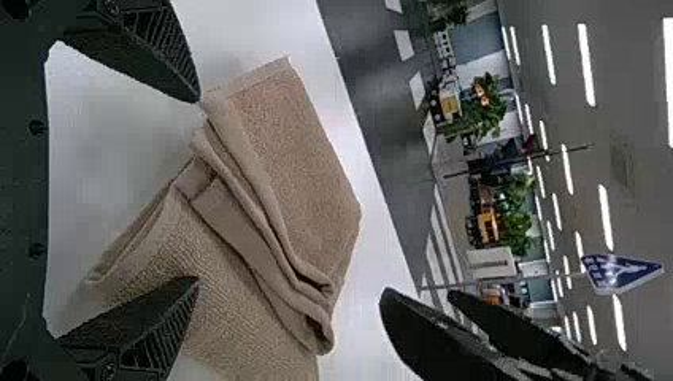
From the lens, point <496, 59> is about 1070.5 centimetres away.
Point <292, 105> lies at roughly 28.8 centimetres from the camera.
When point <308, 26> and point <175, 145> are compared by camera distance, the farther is point <308, 26>.
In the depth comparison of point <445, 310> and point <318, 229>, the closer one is point <318, 229>.
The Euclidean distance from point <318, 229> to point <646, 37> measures 487.3 centimetres.
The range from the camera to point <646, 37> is 355.1 centimetres.
